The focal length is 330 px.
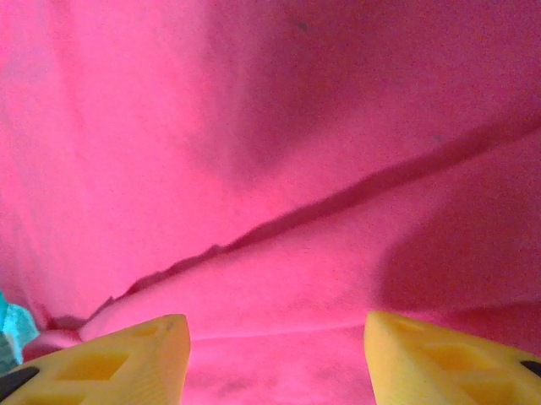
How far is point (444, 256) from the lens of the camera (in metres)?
0.093

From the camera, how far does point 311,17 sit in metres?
0.102

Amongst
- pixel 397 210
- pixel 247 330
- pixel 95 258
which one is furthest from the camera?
pixel 95 258

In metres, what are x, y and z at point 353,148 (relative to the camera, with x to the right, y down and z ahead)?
(0.026, -0.017, 0.106)

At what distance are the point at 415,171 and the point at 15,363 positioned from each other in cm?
82.0

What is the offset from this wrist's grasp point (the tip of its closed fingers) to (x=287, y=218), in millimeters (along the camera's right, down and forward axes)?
(5, -29, 37)

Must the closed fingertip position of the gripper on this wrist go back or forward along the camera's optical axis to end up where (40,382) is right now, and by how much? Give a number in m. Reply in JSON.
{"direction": "back", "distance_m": 0.035}

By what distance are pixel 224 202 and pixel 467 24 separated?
0.353ft

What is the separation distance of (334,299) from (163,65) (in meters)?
0.125

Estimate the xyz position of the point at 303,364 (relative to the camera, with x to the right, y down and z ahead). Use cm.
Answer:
(1.4, 7.3, 14.8)

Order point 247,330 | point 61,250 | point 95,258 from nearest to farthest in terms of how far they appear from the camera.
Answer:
point 247,330, point 95,258, point 61,250

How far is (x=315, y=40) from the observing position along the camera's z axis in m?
0.103

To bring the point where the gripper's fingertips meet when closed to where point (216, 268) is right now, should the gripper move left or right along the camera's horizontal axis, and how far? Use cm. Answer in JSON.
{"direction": "left", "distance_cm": 2.9}

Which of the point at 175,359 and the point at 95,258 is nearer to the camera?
the point at 175,359

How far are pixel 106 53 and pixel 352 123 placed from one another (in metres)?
0.142

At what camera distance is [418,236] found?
9.7cm

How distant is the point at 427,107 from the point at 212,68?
0.083 m

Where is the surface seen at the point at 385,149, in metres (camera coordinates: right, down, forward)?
(0.034, -0.016, 0.100)

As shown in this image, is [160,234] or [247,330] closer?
[247,330]

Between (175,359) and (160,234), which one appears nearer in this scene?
(175,359)

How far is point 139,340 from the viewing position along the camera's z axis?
0.074m

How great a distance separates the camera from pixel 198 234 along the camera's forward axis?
16.7 centimetres

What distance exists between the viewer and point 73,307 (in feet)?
1.060

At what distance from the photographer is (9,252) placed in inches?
16.00

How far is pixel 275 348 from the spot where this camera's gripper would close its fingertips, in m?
0.072

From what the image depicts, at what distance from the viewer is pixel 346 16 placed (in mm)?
96

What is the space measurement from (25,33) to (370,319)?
27.5 cm
